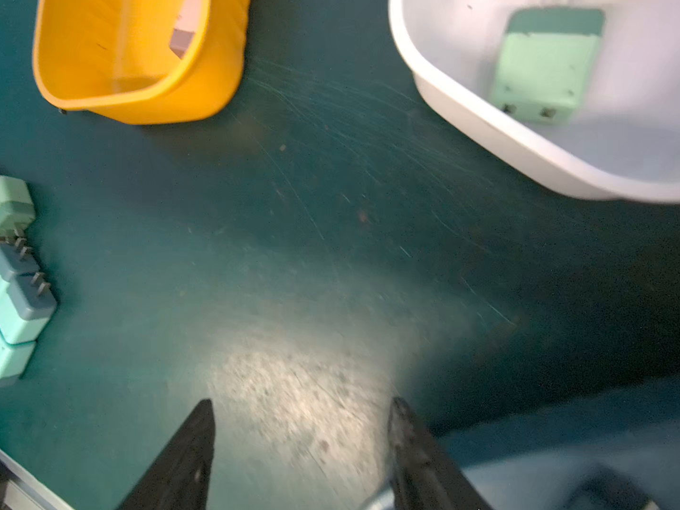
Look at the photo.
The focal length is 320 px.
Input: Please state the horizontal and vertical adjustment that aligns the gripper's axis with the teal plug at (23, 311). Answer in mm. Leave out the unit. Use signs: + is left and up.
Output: 254, -95
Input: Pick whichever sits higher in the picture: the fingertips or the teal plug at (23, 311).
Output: the teal plug at (23, 311)
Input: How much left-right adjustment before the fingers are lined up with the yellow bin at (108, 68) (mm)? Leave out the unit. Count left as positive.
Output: 179
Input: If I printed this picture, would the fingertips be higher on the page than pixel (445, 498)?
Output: yes
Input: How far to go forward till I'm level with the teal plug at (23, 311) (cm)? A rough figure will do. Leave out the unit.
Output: 17
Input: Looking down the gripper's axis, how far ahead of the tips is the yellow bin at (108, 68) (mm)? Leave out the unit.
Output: 270
